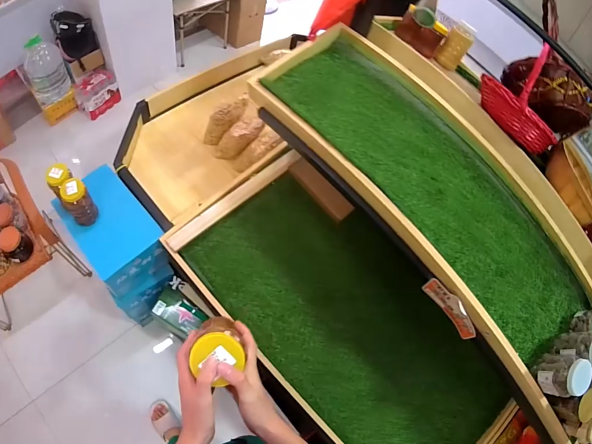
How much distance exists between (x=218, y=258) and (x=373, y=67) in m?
0.684

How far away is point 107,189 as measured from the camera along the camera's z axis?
103.3 centimetres

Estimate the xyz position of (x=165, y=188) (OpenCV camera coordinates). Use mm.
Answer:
(-430, -116, 1129)

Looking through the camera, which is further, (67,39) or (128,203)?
(67,39)

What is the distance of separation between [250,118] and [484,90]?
762 millimetres

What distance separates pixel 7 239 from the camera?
96.6 centimetres

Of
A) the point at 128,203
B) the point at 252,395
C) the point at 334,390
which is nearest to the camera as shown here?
the point at 252,395

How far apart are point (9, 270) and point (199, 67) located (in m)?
1.987

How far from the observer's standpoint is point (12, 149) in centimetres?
159.8

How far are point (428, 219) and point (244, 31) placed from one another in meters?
2.409

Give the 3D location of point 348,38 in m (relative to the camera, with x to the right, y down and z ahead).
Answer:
(0.150, -0.464, 0.818)

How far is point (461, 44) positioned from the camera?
0.944 m

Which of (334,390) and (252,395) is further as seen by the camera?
(334,390)

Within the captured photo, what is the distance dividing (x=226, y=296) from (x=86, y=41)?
1.817m

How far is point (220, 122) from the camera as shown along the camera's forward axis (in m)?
1.158

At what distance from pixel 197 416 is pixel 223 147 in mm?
998

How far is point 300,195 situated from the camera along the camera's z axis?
1.119 m

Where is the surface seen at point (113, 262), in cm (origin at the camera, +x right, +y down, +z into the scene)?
(-52.6, 11.5, 93.6)

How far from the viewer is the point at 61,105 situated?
1826 millimetres

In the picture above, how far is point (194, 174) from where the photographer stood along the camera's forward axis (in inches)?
47.46

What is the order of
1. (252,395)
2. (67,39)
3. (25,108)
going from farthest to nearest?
(25,108) > (67,39) > (252,395)

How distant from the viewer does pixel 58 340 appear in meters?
1.306
